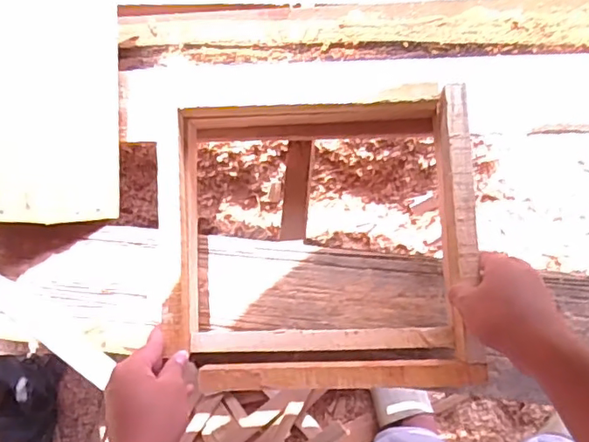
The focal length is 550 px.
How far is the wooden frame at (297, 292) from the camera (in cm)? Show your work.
Edge pixels: (180, 240), (478, 240)
Real size ~ 33.4 cm
Size in pixels = 478 - 180 = 298 px
Depth = focal length * real size / size in pixels = 550 * 33.4 / 298 = 61.6 cm
